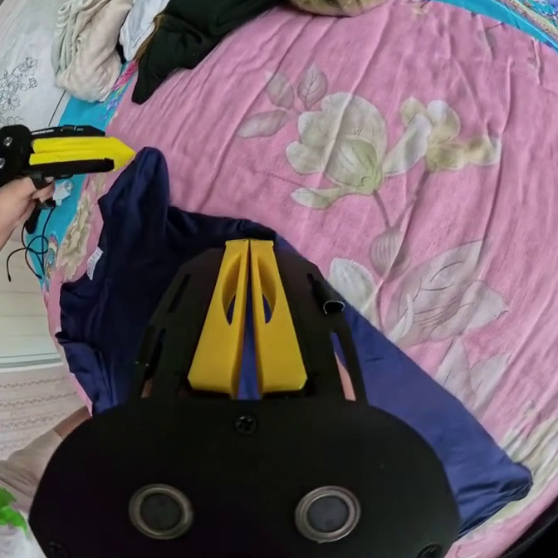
The actual distance between the spot at pixel x=137, y=169 and the spot at pixel x=184, y=332 is close to 274mm.
The actual distance between the spot at pixel x=239, y=53 and the spot at pixel x=198, y=136 is close to 126mm.
The actual distance between the spot at pixel x=64, y=310 and the spot at pixel x=168, y=328 is close to 441mm.
Measured from the camera, the closer of the spot at pixel x=64, y=310 and the spot at pixel x=168, y=328 is the spot at pixel x=168, y=328.
